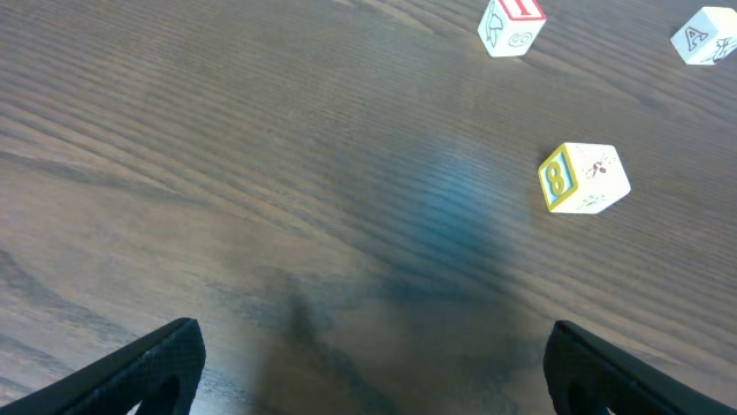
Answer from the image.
Query: In the wrist-mounted camera's picture, how far above or below the tool's aim does the white block located at (x=513, y=21) appear, in cm?
Result: 7.5 centimetres up
Query: Exercise: find the lateral displacement from the fingertips to the white block located at (x=513, y=21). [cm]
Result: 9.3 centimetres to the right
Query: How much further along its pointing direction must the tool tip go to reach the level of the white block located at (x=513, y=21), in cm?
Result: roughly 20.1 centimetres
